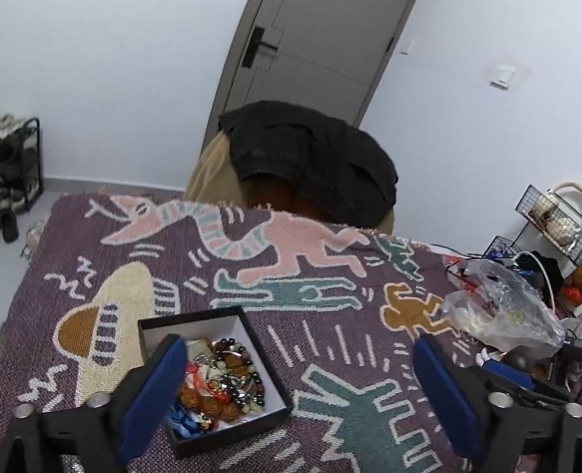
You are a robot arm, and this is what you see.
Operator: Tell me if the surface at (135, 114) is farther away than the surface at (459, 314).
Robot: Yep.
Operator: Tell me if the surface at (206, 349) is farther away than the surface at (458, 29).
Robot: Nope.
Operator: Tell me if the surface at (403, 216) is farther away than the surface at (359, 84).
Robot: Nope.
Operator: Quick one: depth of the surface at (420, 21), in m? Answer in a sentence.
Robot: That's 1.27 metres.
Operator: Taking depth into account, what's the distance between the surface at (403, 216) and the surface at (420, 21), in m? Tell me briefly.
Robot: Estimated: 1.15 metres.
